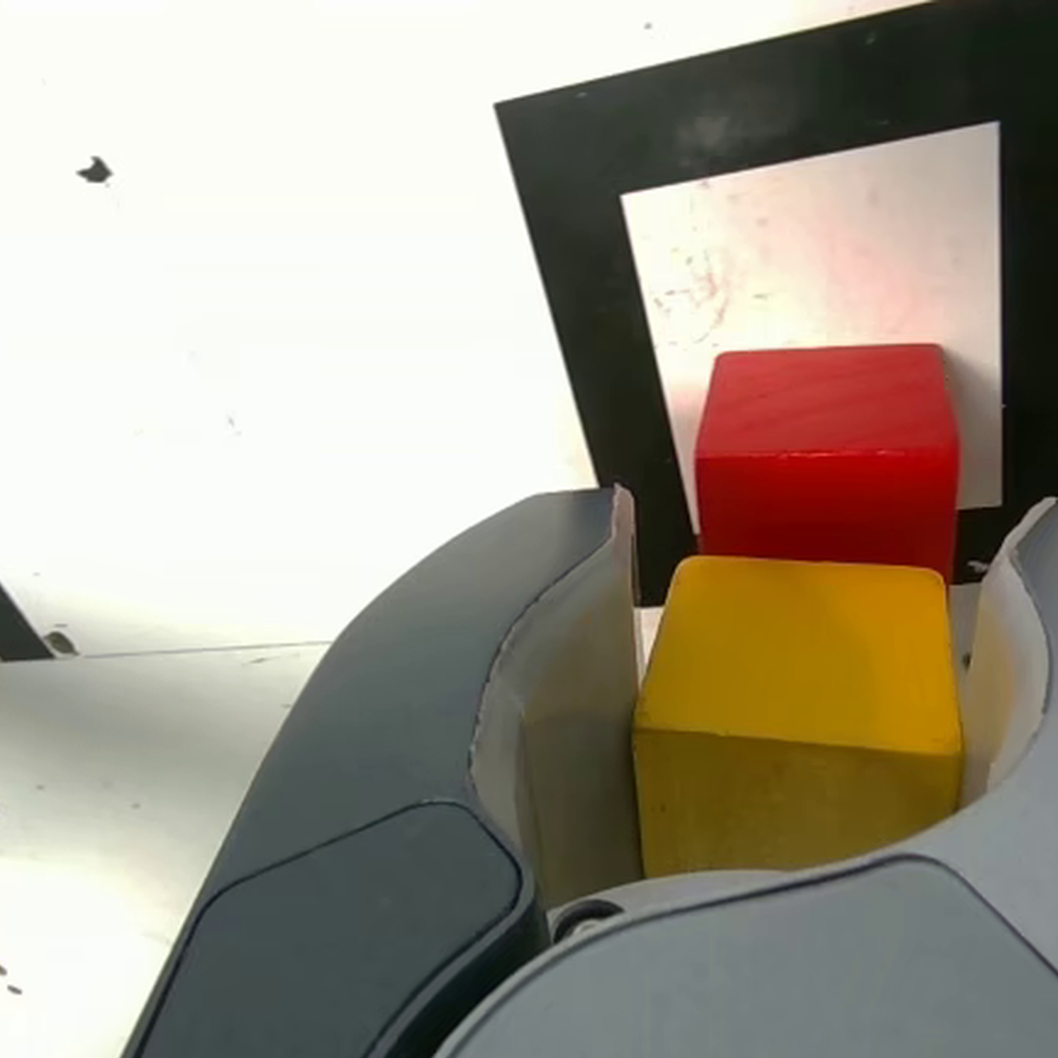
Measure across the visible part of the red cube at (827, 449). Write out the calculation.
Actual size ≈ 4.0 cm
Opposite edges: (698, 438), (960, 462)
Size in the image = √((960 − 698)² + (462 − 438)²) = 263 px
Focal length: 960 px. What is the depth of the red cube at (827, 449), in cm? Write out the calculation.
Depth = focal length × actual size / size in the image = 960 × 4.0 / 263 = 14.6 cm
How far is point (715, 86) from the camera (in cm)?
15.1
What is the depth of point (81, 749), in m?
0.289
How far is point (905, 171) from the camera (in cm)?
15.3
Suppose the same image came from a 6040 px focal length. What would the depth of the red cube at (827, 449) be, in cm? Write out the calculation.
Depth = focal length × actual size / size in the image = 6040 × 4.0 / 263 = 91.9 cm
